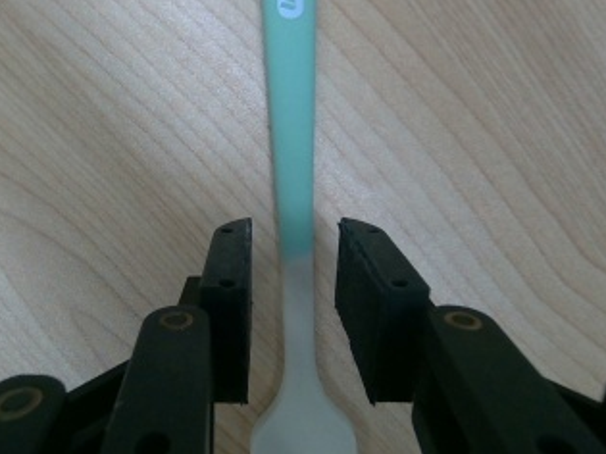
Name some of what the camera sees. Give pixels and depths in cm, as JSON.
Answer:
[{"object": "teal handle", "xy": [289, 112], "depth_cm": 11.7}]

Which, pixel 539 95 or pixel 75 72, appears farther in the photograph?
pixel 539 95

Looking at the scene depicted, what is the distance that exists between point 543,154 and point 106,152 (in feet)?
0.42

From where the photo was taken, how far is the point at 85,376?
0.12 metres

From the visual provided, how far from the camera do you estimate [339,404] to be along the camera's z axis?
0.13m

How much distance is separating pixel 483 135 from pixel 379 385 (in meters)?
0.09

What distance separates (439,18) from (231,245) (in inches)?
3.66

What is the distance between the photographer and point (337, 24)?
0.12 m

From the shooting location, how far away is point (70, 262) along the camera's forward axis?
115 mm

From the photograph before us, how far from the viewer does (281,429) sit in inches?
4.93

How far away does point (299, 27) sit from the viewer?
0.379 feet

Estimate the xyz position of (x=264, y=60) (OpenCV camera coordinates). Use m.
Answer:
(-0.011, -0.048, 0.119)

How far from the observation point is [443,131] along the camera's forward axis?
128 mm

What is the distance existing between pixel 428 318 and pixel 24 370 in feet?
0.38

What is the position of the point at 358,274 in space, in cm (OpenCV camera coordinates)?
(1.1, 0.9, 8.5)

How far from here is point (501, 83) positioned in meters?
0.13
